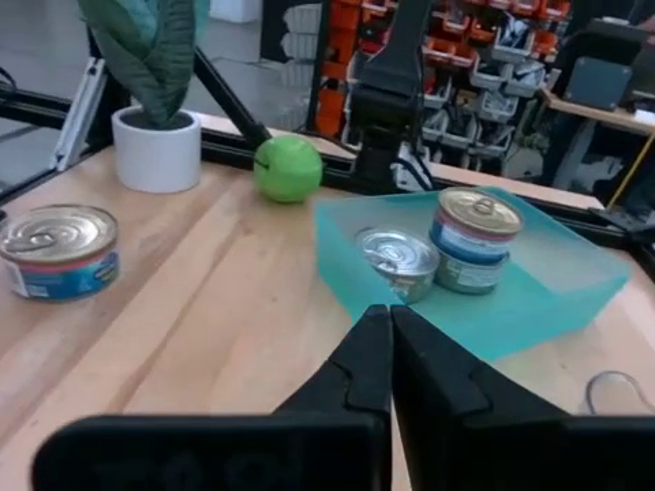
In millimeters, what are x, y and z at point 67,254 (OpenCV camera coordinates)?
(-193, 7, 334)

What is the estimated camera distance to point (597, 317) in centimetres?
44.2

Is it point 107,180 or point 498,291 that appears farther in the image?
point 107,180

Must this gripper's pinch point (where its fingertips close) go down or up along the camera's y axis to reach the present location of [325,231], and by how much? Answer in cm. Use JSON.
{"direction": "up", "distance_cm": 3.2}

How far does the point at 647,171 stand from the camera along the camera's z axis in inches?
84.81

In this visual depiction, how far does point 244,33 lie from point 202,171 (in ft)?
14.15

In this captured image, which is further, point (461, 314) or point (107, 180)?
point (107, 180)

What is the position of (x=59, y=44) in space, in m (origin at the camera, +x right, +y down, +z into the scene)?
(-2.035, -1.530, 3.428)

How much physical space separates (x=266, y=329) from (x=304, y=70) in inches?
99.88

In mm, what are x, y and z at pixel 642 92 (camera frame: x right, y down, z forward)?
(1378, -672, 1875)

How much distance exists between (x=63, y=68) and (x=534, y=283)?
3.44 metres

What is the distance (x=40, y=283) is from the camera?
0.33 metres

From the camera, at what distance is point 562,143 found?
2238 millimetres

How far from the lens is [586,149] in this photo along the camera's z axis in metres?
2.18

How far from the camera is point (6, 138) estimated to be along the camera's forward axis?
2.48 metres

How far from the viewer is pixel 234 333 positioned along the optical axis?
1.150ft

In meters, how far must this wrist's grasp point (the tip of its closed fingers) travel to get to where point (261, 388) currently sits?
0.23

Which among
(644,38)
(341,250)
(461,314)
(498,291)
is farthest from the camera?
(644,38)

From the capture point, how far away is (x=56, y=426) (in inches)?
10.45

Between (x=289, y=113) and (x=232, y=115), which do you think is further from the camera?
(x=289, y=113)

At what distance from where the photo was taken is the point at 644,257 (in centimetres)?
54.7

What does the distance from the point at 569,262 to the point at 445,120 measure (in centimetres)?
176.6

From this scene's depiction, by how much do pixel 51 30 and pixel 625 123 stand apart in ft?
13.77

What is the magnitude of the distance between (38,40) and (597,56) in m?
3.78

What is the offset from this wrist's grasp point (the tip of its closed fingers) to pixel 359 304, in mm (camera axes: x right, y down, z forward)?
(12, 30, 260)

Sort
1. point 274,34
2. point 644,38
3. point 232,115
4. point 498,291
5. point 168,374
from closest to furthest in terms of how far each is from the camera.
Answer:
point 168,374
point 498,291
point 232,115
point 644,38
point 274,34

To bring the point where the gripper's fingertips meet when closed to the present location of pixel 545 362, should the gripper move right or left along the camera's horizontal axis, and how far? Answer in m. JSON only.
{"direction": "right", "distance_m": 0.174}
